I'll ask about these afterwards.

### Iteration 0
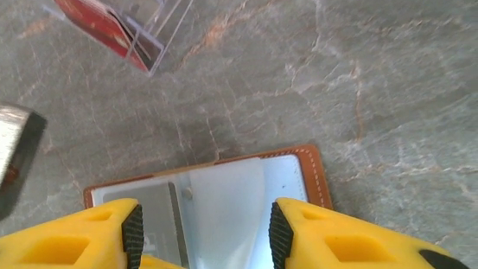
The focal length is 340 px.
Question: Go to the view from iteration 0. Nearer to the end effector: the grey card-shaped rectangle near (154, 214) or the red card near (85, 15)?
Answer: the grey card-shaped rectangle


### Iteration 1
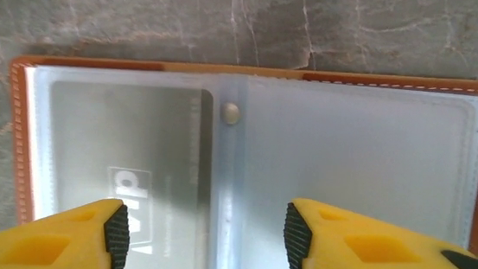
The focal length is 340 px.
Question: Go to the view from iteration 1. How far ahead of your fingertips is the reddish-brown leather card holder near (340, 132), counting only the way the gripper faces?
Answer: ~1.6 cm

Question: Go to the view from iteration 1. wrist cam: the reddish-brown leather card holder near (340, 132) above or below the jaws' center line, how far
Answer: up by 1.6 cm

